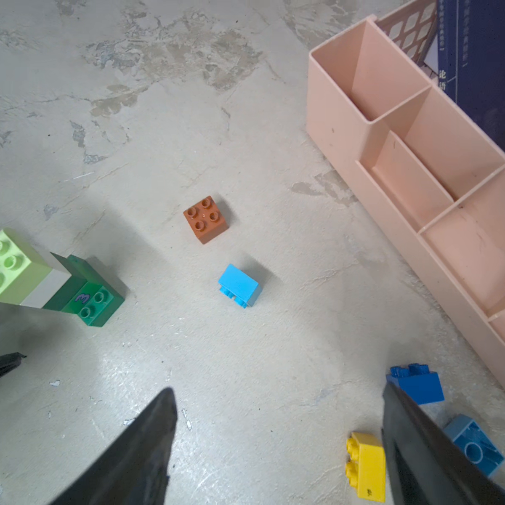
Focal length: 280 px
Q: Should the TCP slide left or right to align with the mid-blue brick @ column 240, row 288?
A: My answer: left.
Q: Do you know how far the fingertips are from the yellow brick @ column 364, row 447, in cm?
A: It measures 15.5 cm.
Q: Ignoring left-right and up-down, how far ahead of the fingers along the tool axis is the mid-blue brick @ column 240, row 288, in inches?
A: 5.6 in more.
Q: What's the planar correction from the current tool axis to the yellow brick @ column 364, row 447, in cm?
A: You'd move 6.1 cm right and 12.7 cm down.
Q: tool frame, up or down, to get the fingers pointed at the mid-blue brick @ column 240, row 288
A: Move the gripper down.
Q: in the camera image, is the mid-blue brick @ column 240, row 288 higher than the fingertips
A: Yes.
